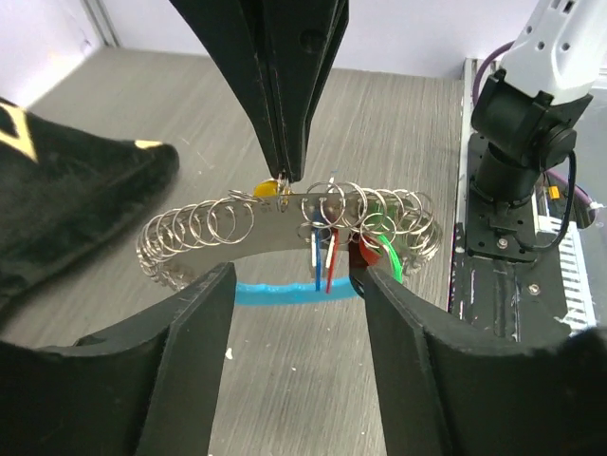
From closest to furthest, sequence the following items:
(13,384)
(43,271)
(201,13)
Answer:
(13,384)
(201,13)
(43,271)

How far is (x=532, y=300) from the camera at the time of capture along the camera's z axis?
0.358 metres

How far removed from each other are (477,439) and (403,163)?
45.8 cm

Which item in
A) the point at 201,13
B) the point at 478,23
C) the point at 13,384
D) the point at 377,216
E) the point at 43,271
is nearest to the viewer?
the point at 13,384

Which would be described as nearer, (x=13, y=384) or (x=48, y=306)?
(x=13, y=384)

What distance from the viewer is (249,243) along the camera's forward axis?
0.634 ft

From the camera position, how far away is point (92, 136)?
0.398m

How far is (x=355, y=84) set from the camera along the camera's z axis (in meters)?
0.612

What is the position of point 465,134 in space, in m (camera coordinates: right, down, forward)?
(0.226, -0.133, 0.517)

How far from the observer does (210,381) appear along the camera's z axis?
0.367ft

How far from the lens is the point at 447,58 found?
64.6 centimetres

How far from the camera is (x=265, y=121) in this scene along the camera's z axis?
143mm

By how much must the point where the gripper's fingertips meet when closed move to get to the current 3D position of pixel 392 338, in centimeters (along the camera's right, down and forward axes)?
(2.7, 1.3, -4.7)

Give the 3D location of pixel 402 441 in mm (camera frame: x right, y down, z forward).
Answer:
(25, 54, 94)

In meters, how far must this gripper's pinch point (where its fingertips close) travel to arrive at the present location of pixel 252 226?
0.048

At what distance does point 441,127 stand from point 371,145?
0.358 feet

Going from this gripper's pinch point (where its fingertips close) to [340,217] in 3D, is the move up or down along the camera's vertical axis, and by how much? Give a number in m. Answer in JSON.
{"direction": "up", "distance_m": 0.023}

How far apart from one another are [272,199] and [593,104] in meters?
0.593

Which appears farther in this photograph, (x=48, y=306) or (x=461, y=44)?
(x=461, y=44)

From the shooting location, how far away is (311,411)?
12.34 inches

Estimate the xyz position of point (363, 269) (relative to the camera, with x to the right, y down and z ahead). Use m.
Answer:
(0.030, 0.020, 0.187)

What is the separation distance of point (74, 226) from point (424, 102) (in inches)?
19.76

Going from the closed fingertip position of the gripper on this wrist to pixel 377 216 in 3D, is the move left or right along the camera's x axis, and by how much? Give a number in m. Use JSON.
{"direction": "right", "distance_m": 0.038}

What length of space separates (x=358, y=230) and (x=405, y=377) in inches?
3.93

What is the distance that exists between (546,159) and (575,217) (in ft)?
0.423

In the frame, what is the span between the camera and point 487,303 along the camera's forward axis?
362 mm

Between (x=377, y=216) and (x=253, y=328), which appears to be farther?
(x=253, y=328)
